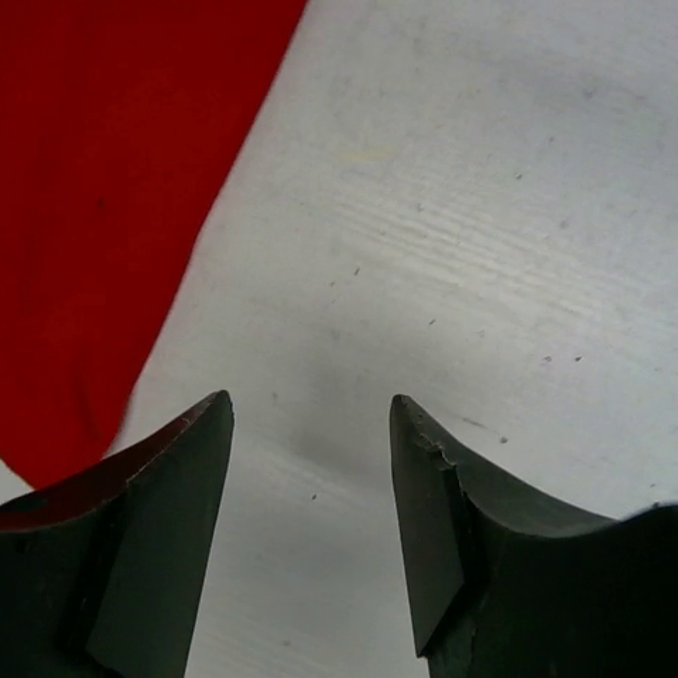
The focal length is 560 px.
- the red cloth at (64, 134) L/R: Left
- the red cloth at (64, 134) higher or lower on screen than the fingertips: Higher
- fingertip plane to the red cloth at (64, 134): 5.0 inches
